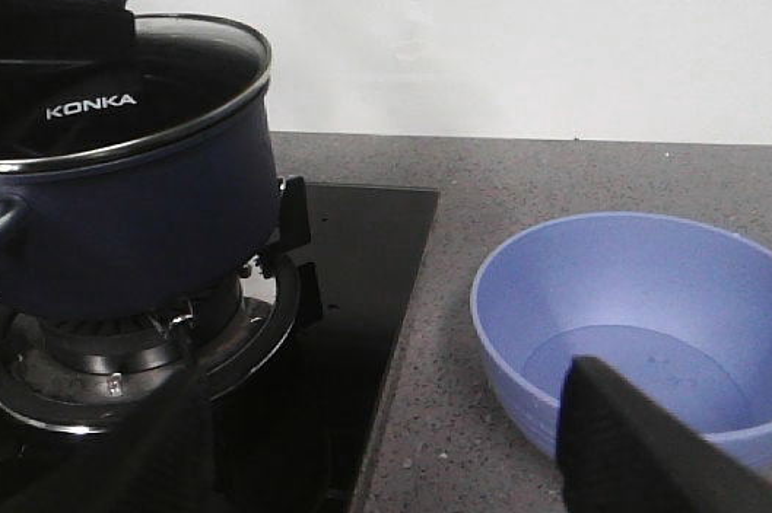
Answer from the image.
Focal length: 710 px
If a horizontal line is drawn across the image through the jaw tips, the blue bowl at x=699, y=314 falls above it.
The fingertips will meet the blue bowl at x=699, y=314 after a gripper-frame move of 15.8 cm right, 10.3 cm down and 22.3 cm forward.
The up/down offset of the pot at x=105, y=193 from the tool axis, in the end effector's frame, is 2.3 cm down.
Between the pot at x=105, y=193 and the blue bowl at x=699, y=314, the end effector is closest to the pot.
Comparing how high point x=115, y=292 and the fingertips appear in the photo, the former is higher.
